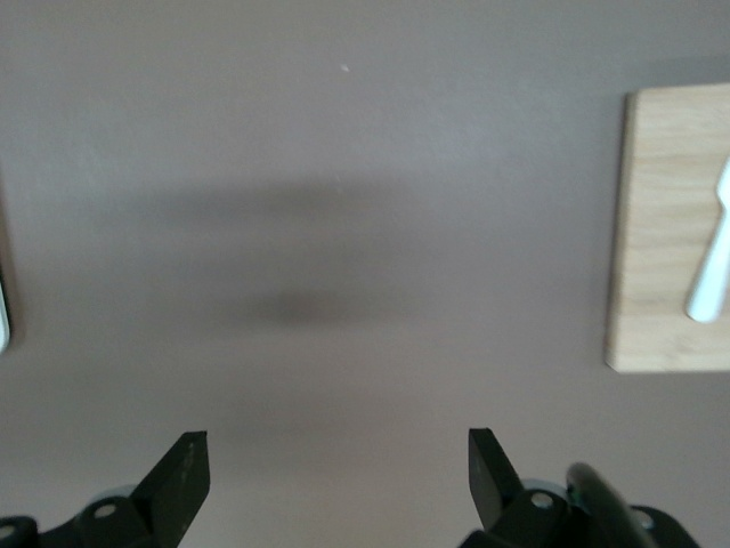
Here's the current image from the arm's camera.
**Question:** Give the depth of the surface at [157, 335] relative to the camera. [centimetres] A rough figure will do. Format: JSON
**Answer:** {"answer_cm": 42}

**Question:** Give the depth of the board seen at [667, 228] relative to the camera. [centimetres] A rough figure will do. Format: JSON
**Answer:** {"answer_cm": 36}

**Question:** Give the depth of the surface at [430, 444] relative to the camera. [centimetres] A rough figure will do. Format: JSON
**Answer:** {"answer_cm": 43}

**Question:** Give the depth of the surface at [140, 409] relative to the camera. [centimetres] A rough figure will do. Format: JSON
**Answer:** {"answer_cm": 44}

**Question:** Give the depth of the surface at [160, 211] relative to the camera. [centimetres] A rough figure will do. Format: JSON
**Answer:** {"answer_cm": 39}

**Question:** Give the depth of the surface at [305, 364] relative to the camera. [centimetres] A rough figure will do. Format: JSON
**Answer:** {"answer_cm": 42}

